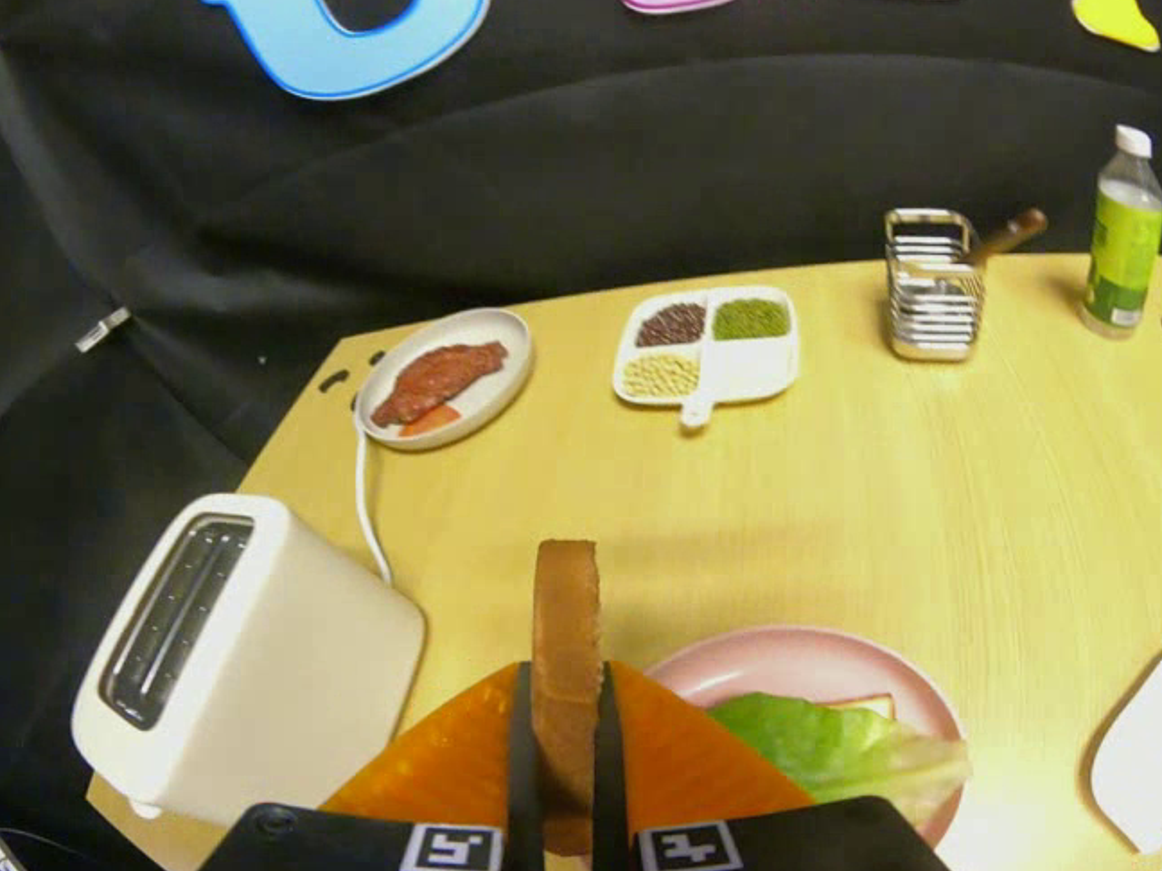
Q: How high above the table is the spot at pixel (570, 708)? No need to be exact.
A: Approx. 8 inches
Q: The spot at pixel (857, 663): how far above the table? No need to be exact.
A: Approx. 1 inch
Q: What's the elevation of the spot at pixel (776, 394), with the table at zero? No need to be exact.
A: Approx. 0 inches
